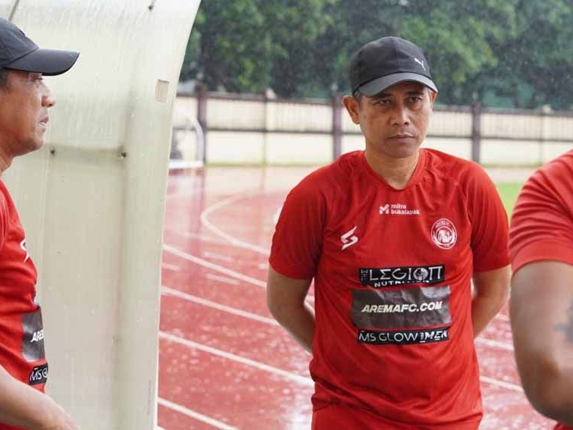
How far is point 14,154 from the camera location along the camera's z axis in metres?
2.38

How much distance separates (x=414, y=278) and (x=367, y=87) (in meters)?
0.62

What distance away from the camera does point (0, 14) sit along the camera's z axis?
11.9 feet

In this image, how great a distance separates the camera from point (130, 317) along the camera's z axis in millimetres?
3526

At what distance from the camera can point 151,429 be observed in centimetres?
362

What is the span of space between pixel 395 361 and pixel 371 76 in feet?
2.87

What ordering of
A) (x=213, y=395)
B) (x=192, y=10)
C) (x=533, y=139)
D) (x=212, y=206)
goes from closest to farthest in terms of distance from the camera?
(x=192, y=10) → (x=213, y=395) → (x=212, y=206) → (x=533, y=139)

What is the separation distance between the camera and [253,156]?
3461 centimetres

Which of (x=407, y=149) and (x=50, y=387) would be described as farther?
(x=50, y=387)

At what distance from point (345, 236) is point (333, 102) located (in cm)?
3355

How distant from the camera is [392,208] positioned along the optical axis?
9.81 ft

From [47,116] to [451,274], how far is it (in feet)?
4.04

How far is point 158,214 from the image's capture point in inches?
137

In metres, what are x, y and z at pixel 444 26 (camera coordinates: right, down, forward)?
(6.90, -8.21, 44.86)

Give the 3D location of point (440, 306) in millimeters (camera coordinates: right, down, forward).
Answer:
(442, 263, 2942)

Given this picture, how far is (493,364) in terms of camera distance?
8.09 m

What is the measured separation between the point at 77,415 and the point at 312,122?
3269 cm

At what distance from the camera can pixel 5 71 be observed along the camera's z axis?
2319 mm

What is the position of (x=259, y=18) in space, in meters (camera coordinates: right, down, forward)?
(-1.07, -7.83, 41.17)

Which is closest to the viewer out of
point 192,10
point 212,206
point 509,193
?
point 192,10

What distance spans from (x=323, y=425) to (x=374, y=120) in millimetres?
939

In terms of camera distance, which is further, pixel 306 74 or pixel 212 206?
pixel 306 74
